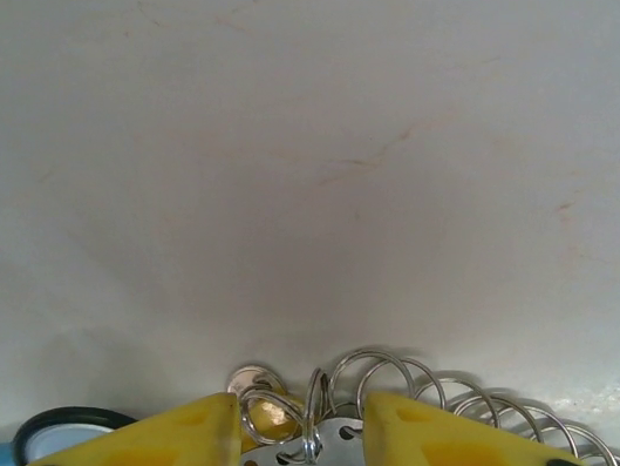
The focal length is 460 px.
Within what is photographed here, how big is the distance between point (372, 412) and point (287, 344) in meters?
0.05

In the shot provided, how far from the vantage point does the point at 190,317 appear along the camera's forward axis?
13.0cm

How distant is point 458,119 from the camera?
11.4 centimetres

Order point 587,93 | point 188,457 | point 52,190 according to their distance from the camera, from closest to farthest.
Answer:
point 188,457 < point 587,93 < point 52,190

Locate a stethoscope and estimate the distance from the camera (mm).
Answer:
(65, 431), 117 mm

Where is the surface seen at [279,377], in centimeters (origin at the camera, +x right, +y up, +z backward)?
(-0.9, -4.1, -12.9)

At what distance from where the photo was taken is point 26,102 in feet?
0.42

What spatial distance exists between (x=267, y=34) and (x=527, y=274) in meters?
0.09

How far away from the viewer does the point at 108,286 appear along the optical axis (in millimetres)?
132

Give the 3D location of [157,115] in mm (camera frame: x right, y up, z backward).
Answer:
(-41, 32, -123)

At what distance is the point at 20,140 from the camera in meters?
0.13

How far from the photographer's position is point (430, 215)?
118 millimetres

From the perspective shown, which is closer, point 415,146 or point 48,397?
point 415,146

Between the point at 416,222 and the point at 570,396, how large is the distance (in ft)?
0.20

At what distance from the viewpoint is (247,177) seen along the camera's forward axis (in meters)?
0.12

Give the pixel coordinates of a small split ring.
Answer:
[276,416]

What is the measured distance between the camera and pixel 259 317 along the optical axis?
127 millimetres

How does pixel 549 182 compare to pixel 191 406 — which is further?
pixel 549 182

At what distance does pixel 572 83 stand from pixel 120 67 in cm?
11.4
